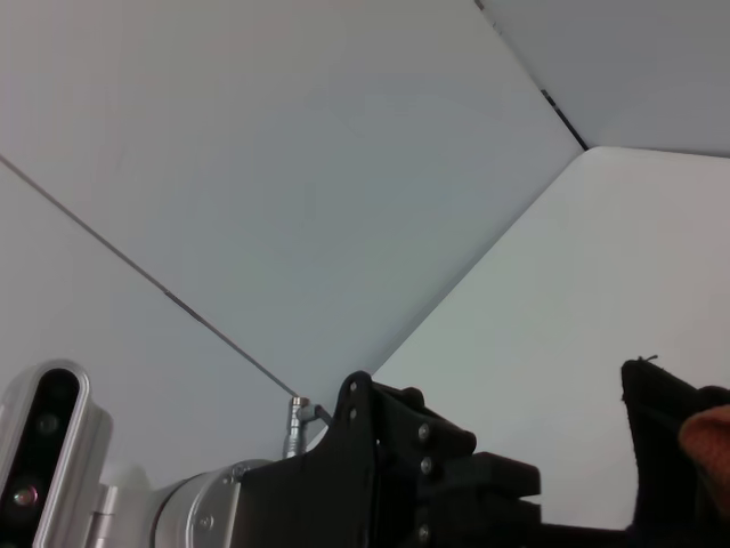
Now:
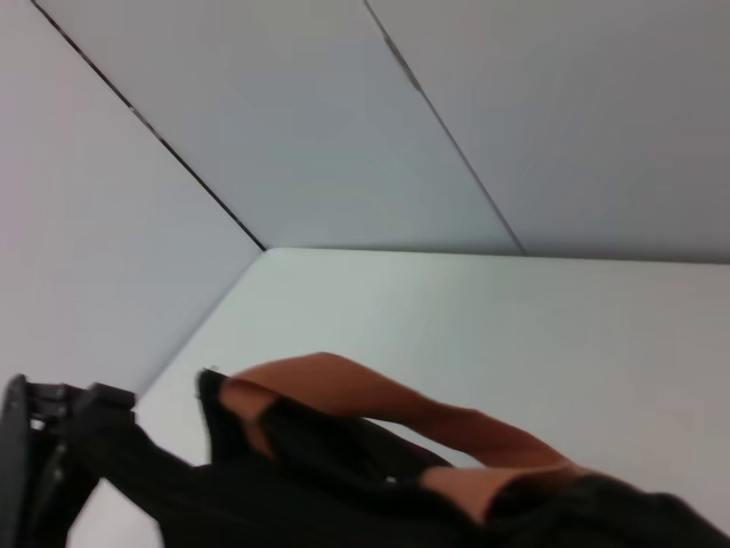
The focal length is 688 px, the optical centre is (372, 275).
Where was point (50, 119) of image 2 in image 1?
out of view
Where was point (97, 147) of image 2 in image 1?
[404, 19]
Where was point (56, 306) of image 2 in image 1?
[353, 201]
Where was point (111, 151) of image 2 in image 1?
[418, 23]
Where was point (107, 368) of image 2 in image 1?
[399, 270]
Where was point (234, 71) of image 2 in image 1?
out of view
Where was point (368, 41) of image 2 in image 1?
out of view
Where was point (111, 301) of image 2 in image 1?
[407, 199]
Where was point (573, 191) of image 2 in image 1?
out of view
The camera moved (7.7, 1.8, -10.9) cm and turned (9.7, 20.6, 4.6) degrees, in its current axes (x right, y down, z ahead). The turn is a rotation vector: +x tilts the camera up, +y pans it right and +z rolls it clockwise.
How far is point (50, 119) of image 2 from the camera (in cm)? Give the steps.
In image 1: out of view, so can't triangulate
Depth ≈ 72.1 cm
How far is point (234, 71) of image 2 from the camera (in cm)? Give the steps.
In image 1: out of view, so can't triangulate
Depth ≈ 55.9 cm
